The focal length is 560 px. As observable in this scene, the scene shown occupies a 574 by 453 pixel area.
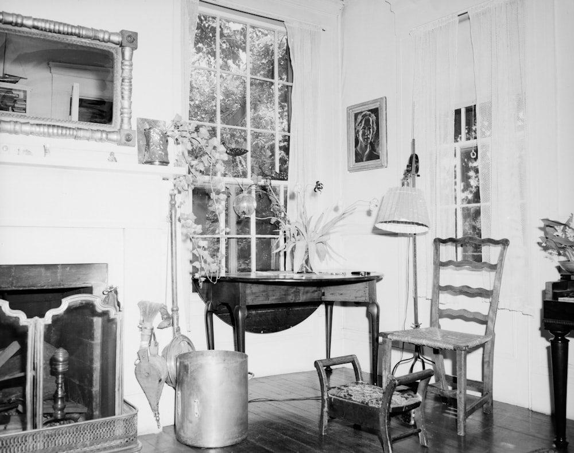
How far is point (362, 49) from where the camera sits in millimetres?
4516

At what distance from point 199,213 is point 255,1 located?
170cm

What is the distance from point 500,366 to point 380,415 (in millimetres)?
1416

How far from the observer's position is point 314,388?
383cm

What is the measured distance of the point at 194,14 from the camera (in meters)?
3.96

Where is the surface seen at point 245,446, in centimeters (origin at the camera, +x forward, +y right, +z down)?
(267, -20, 105)

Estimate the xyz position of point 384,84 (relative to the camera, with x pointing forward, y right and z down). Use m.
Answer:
(4.32, 0.75, -1.10)

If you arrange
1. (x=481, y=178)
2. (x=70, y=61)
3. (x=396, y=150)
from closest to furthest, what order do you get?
(x=70, y=61), (x=481, y=178), (x=396, y=150)

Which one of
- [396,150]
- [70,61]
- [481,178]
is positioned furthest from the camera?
[396,150]

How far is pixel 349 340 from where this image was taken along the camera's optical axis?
15.0 feet

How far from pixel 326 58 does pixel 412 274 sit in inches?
76.4

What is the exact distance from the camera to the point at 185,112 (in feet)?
12.6

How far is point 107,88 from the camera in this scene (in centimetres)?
287

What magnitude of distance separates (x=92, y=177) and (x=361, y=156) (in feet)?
7.58

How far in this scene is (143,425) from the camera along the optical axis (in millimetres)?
2852

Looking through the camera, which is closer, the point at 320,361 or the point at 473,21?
the point at 320,361

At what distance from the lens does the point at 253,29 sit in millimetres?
4418

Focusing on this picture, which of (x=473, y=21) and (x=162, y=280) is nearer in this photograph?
(x=162, y=280)

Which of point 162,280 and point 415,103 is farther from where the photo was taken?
point 415,103

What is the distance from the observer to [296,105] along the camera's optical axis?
4430mm

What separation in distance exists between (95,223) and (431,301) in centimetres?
208

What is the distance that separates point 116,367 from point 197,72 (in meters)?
2.43

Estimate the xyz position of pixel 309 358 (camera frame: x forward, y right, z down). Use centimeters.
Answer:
(447, 18, 106)
